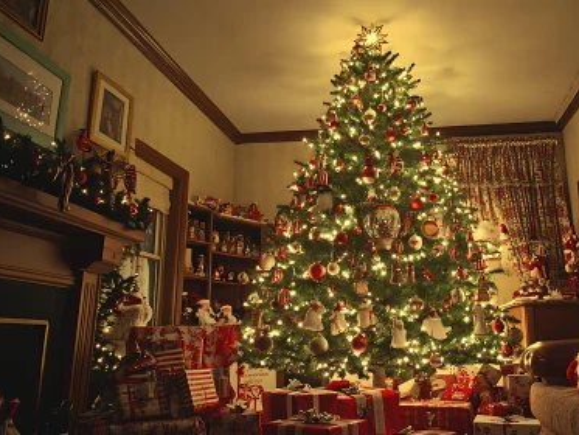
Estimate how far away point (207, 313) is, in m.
4.21
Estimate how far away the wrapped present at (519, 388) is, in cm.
324.2
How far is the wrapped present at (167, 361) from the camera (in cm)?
259.2
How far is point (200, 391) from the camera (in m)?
2.60
